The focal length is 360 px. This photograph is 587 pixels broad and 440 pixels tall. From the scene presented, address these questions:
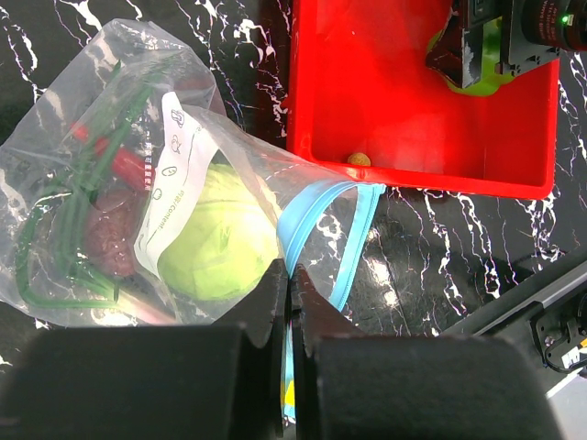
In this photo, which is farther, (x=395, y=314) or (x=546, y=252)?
(x=546, y=252)

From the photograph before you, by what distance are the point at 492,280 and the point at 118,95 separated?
46.3 centimetres

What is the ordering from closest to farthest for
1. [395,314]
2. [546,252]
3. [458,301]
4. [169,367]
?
[169,367] < [395,314] < [458,301] < [546,252]

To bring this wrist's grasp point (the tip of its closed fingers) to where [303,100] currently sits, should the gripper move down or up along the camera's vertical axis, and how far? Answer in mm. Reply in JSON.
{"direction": "up", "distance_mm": 114}

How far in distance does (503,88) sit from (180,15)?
36.2cm

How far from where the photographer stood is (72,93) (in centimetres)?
29.1

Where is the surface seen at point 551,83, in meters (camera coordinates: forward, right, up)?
(0.368, 0.267, 0.145)

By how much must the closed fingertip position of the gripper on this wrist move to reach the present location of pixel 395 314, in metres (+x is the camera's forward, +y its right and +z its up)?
(0.253, 0.116, -0.084)

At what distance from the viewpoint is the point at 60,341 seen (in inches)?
1.32

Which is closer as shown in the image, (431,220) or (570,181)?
(431,220)

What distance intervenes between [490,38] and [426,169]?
0.143 meters

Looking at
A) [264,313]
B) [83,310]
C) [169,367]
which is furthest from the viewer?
[83,310]

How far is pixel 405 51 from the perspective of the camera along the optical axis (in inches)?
15.53

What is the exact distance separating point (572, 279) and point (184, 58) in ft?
1.874

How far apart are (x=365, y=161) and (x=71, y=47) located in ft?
0.904

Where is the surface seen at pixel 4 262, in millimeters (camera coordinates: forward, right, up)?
(275, -226, -31)

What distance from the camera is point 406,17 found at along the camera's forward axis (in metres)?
0.394

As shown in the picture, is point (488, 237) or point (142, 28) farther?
point (488, 237)

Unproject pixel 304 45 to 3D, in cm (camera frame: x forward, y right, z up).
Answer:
(27.7, 0.8, 13.9)

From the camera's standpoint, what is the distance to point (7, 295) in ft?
0.902

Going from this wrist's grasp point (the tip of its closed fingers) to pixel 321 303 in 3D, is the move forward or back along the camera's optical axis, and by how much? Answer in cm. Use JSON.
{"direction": "back", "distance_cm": 4.9}

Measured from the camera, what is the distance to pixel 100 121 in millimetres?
295

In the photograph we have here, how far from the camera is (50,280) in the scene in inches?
11.26

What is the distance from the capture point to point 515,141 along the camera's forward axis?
0.400 metres

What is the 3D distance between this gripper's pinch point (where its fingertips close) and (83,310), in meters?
0.230

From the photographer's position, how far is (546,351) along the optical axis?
47.1 centimetres

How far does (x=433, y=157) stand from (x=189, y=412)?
425 mm
